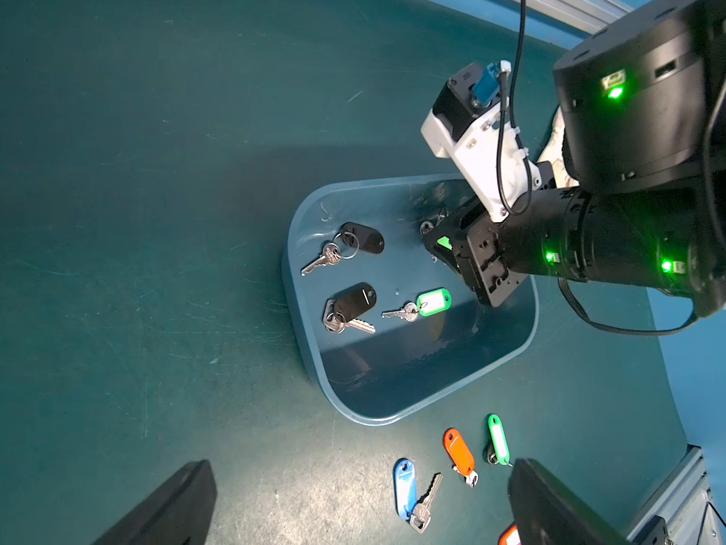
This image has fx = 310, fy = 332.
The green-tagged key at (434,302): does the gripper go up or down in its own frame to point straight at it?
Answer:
down
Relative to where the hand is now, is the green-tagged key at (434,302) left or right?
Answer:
right
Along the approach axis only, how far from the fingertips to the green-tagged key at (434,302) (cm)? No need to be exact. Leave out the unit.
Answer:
22
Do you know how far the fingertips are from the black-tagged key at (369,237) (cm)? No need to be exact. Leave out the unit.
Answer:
22
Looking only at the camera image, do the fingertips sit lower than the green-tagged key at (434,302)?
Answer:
yes
